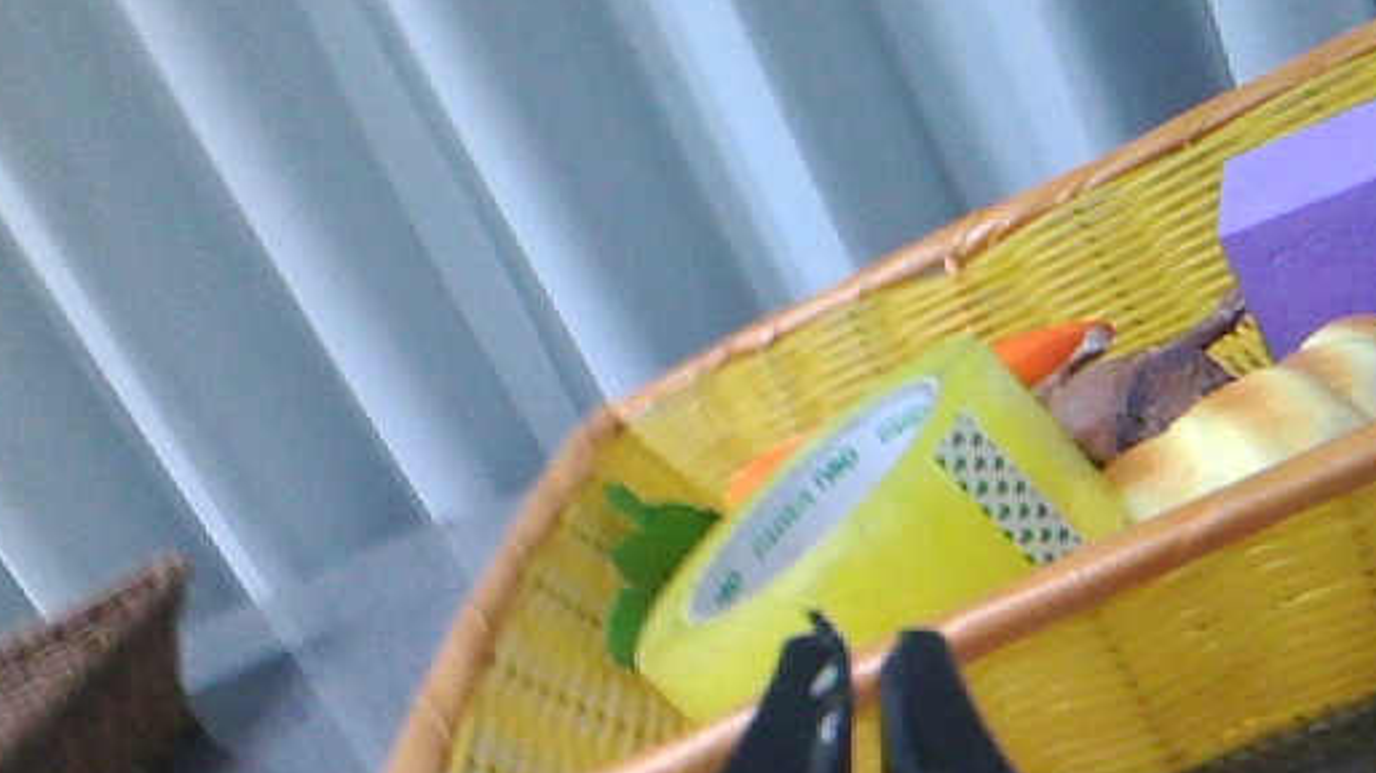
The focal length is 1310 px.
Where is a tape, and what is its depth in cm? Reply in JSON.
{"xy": [940, 488], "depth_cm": 26.7}
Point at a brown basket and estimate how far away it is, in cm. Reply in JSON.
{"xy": [84, 702], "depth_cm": 50.8}
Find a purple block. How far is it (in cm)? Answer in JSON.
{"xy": [1334, 209], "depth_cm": 35.1}
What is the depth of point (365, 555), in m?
0.77
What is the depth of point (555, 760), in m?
0.32
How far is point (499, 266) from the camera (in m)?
0.74
